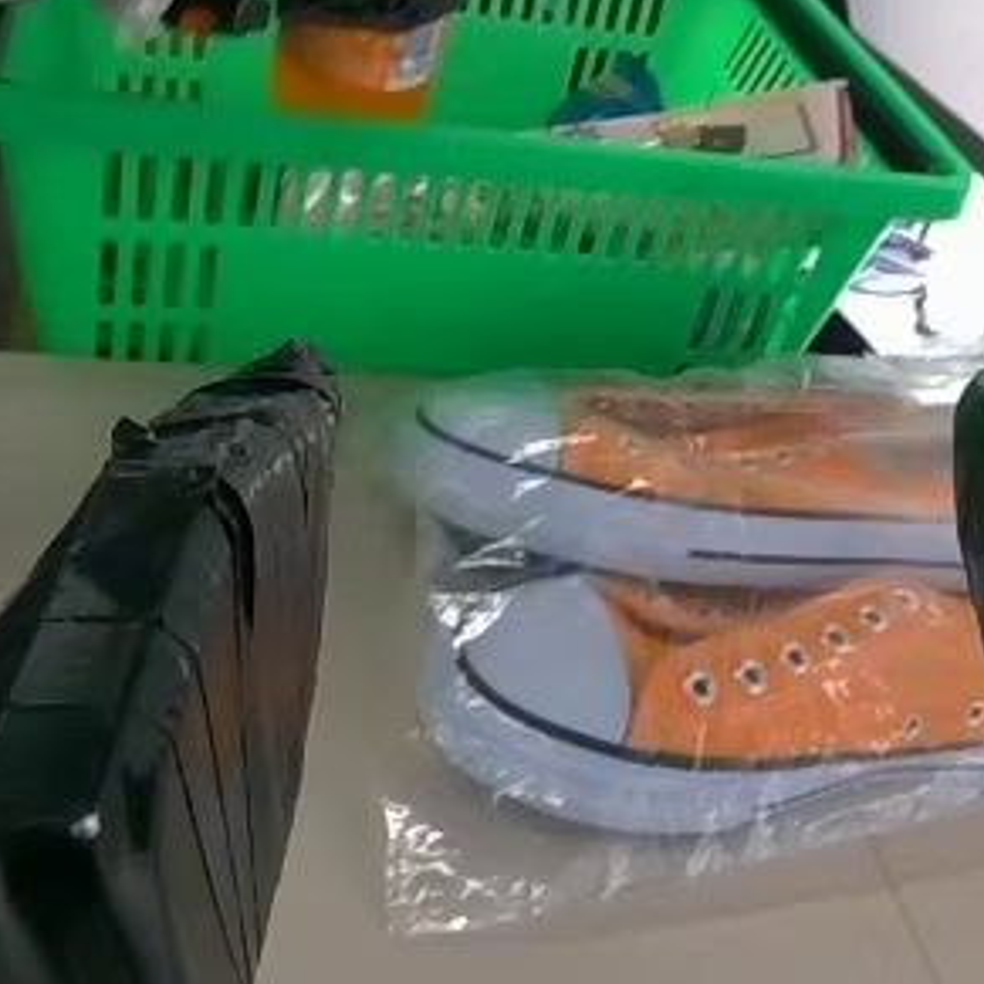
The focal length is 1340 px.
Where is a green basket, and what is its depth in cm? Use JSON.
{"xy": [191, 221], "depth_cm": 49.6}
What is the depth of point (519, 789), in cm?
36.6
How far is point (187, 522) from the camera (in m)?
0.070
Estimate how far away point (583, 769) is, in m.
0.361
